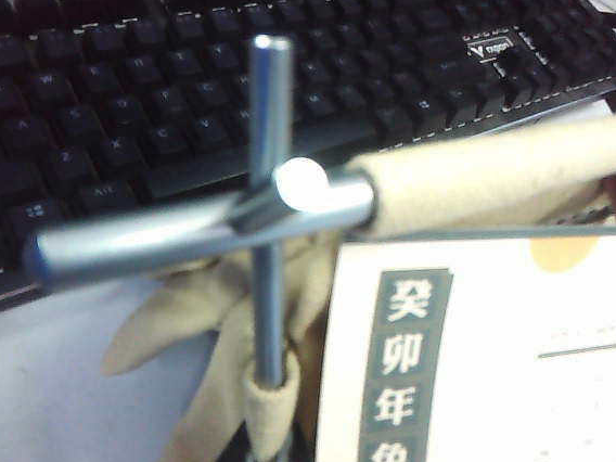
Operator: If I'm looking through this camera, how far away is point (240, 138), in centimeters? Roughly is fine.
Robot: 21
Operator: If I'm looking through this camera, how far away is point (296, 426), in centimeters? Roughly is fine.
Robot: 9
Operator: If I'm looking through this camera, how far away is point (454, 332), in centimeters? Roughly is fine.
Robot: 10
